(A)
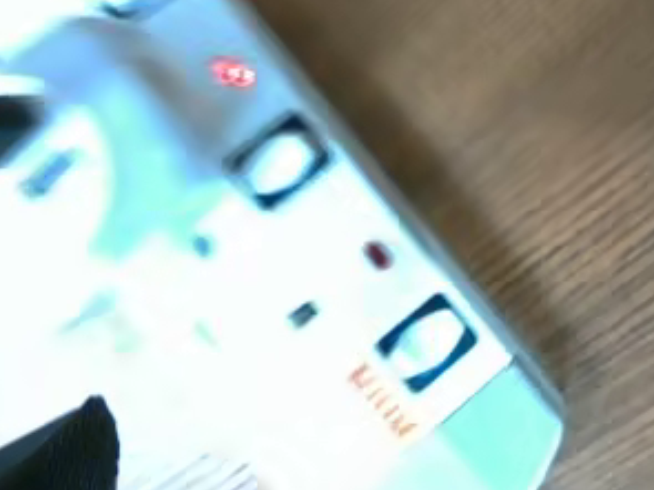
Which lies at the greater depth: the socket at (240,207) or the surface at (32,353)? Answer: The surface at (32,353), I'd say.
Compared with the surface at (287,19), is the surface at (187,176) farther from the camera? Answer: no
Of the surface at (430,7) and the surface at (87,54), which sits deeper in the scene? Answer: The surface at (430,7) is more distant.
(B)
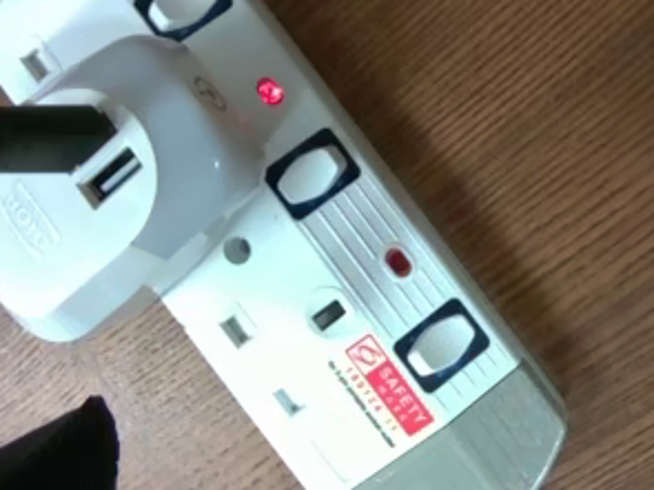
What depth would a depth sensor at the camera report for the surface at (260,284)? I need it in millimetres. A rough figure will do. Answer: It's about 190 millimeters away.
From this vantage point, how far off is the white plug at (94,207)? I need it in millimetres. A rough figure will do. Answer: Close to 163 millimeters.
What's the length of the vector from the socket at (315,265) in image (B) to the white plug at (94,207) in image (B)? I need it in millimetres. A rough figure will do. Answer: Best guess: 53 millimeters.
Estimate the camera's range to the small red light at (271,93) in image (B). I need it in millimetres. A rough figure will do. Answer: Depth: 186 millimeters.
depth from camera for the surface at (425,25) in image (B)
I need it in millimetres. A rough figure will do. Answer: Approximately 191 millimeters.
